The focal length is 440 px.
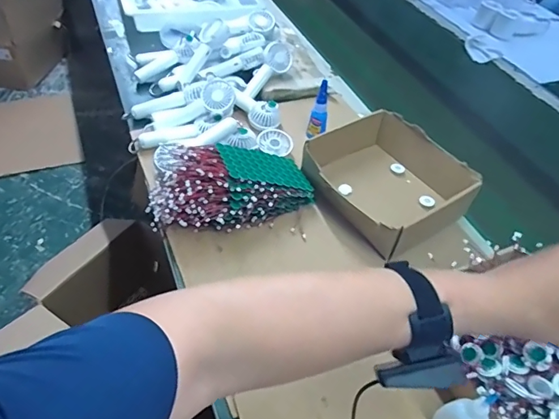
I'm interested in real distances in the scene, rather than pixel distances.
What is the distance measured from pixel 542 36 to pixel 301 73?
29.57 inches

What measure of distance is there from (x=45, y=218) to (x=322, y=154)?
1224mm

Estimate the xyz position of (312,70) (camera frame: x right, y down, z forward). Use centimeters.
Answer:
(6.8, -28.7, 91.3)

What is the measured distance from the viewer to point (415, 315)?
348mm

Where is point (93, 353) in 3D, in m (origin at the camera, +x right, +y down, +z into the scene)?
(-0.106, 0.082, 0.251)

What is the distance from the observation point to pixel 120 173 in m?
1.332

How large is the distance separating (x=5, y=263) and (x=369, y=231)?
4.155 feet

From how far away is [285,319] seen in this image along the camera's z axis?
1.014 ft

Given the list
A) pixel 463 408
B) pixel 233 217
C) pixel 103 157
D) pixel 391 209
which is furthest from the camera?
pixel 103 157

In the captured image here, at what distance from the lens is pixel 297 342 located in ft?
1.033

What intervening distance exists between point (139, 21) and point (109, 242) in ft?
1.799

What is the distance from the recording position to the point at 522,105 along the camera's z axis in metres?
0.999

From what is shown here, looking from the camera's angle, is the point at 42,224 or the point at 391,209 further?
the point at 42,224

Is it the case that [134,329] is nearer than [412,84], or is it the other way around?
[134,329]

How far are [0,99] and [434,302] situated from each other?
7.133ft

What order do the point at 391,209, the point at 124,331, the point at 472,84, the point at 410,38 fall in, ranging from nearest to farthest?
1. the point at 124,331
2. the point at 391,209
3. the point at 472,84
4. the point at 410,38

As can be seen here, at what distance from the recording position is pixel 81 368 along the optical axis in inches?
9.52

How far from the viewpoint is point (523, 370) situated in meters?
0.446

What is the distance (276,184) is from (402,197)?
216 mm

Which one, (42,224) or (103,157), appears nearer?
(42,224)

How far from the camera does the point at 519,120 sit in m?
1.005

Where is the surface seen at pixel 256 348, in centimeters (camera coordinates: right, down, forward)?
(-1.6, 9.6, 30.4)

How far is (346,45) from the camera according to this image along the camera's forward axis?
1.261 m
